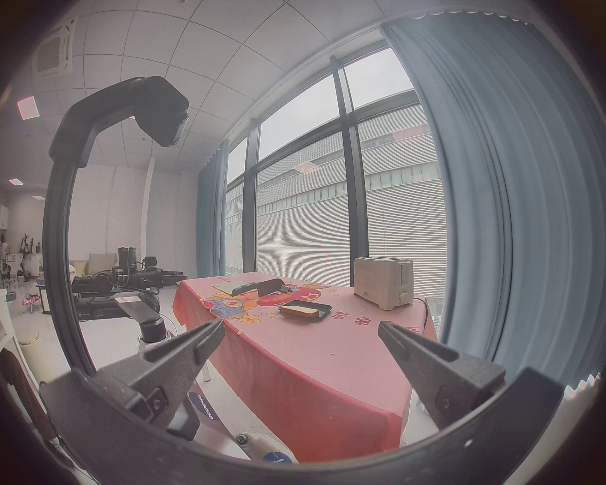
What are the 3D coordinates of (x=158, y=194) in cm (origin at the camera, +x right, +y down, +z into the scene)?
(-342.0, -114.1, 298.8)

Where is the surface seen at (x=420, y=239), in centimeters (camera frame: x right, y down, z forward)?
(65.6, -1.4, 79.7)

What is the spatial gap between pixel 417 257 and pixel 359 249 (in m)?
0.349

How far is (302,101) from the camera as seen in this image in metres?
1.458

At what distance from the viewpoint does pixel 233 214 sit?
256.6 centimetres

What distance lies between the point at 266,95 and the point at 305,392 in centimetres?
257.9

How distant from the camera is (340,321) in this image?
42.2 cm

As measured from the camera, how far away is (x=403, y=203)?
2.789ft

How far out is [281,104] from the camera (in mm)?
1733

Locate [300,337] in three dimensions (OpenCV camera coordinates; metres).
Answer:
(-0.007, 0.220, 0.346)

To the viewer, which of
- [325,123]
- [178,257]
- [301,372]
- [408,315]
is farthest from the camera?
[178,257]

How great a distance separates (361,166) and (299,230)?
29.36 inches

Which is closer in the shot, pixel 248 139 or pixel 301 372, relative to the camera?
pixel 301 372

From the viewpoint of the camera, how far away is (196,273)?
11.842 ft

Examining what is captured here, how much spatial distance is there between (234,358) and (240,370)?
0.037m

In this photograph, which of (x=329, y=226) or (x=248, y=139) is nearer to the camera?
(x=329, y=226)

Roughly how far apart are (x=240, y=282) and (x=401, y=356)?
3.012 ft

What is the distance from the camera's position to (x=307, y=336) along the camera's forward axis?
35.0 centimetres

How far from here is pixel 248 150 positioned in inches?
80.97

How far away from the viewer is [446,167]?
588 millimetres

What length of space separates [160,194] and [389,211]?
4530 mm

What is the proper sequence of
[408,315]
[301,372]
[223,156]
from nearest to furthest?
[301,372]
[408,315]
[223,156]

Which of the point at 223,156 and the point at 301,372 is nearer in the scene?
the point at 301,372
